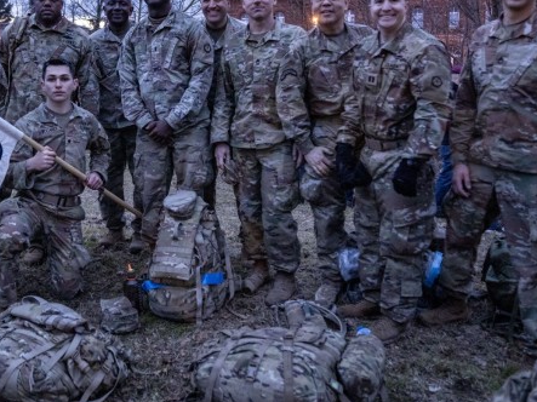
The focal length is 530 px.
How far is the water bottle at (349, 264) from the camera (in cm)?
463.7
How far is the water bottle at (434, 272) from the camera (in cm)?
434.8
